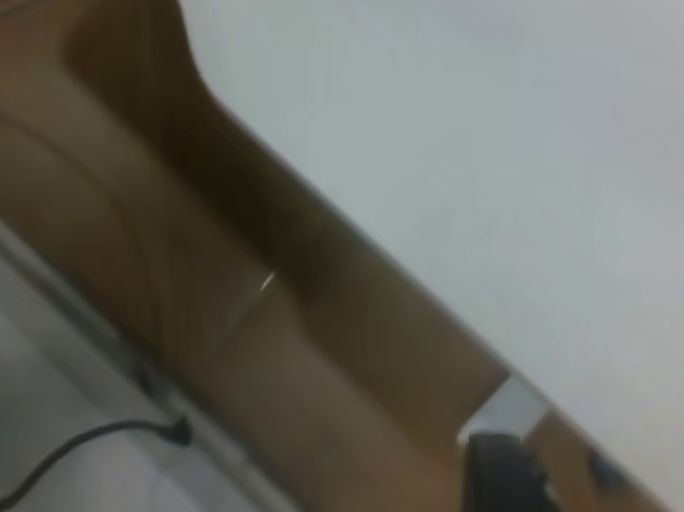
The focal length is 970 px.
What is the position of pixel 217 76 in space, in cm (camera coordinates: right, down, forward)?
(-5.2, -7.5, 40.2)

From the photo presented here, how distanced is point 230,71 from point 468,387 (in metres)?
0.923

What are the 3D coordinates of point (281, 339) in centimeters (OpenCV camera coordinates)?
(-7.9, 11.0, 128.5)

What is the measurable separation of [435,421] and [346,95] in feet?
3.003

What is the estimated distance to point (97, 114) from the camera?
4.394 feet

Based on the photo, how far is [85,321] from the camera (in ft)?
2.524

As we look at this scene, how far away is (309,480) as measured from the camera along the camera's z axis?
4.143ft

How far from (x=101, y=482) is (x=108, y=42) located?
822mm

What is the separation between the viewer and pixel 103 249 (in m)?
1.313

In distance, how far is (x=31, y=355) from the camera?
701 mm

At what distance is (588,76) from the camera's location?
1.310 ft

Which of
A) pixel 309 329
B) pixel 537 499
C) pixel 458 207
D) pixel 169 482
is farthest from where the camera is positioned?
pixel 309 329

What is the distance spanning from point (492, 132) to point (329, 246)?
902 mm

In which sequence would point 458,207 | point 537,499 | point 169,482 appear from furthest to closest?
point 169,482 → point 458,207 → point 537,499

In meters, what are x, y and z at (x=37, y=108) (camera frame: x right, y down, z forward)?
(-0.423, -0.206, 1.346)

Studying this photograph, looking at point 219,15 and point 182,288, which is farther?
point 182,288

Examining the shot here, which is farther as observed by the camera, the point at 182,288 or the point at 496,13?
the point at 182,288

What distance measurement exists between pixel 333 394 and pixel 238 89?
90.8 cm

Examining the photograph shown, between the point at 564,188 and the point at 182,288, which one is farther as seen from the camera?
the point at 182,288

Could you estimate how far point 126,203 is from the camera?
51.96 inches

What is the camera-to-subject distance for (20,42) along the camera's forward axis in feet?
4.465

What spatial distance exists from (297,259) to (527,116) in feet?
2.985

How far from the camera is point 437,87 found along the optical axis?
401mm
